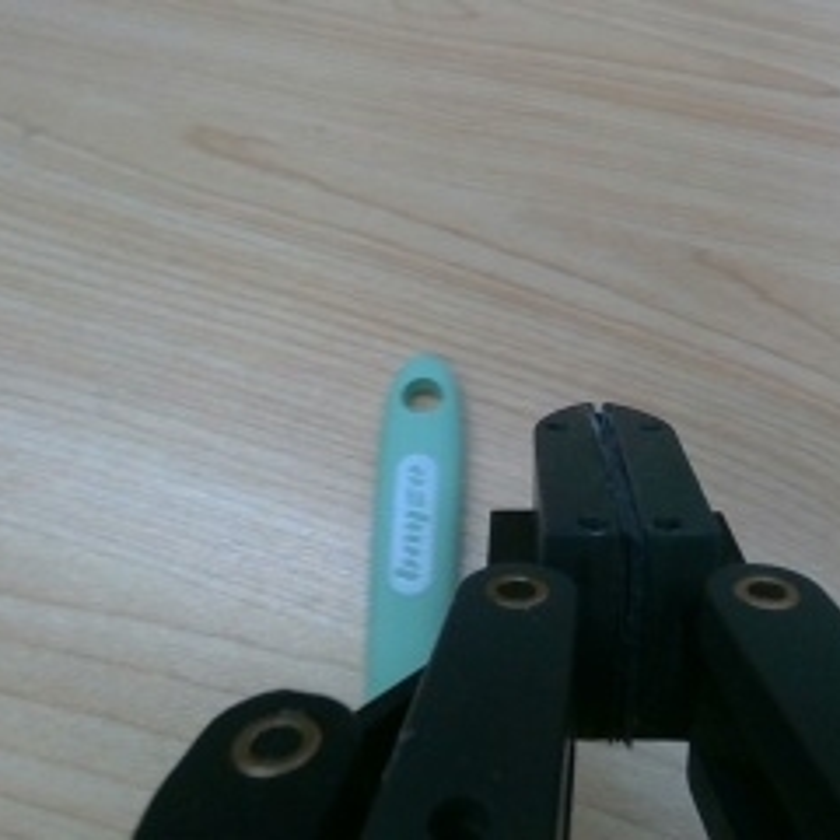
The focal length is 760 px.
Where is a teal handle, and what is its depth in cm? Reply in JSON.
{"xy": [418, 484], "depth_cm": 13.2}
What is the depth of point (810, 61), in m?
0.18
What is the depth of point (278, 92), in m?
0.17
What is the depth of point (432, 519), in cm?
13.0
